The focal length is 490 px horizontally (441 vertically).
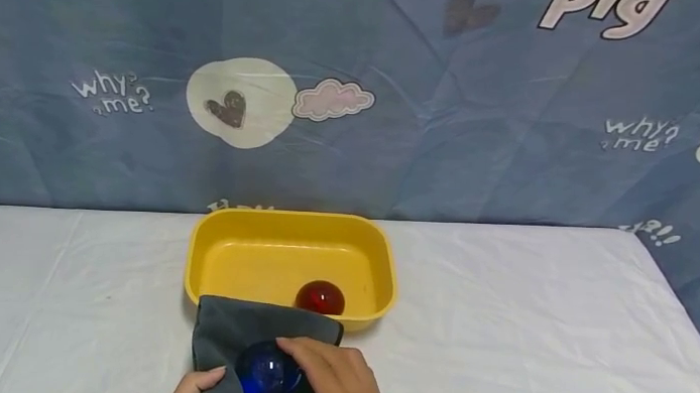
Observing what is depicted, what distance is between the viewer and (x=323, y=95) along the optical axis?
0.557 m

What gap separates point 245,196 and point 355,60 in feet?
0.843

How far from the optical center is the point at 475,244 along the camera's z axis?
0.737m

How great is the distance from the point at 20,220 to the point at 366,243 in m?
0.472

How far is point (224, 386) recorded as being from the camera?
381 millimetres

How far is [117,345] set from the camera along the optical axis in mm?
519

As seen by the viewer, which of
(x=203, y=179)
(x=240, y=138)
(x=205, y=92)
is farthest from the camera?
(x=203, y=179)

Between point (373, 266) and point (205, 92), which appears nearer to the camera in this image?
point (205, 92)

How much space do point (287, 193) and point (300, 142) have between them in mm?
104

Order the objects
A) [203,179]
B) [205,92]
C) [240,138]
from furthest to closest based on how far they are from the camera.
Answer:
[203,179]
[240,138]
[205,92]

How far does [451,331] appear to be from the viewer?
62.2 cm

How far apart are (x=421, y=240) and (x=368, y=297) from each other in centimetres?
14.5

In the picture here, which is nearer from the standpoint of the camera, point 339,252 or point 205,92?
point 205,92

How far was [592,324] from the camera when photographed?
662mm

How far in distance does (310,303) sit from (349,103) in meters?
0.259

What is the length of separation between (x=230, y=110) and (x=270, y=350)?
0.939 feet

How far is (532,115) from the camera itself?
62.3 cm

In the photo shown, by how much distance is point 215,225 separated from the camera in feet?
1.932

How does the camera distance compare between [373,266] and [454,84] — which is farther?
[373,266]

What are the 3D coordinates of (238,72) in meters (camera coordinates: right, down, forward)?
(-0.114, -0.141, 0.494)

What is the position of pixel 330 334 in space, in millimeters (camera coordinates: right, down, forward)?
(-20, 150, 472)

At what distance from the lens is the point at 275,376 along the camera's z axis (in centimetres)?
40.8

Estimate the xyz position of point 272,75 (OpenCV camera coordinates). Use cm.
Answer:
(-8.2, -14.1, 51.3)
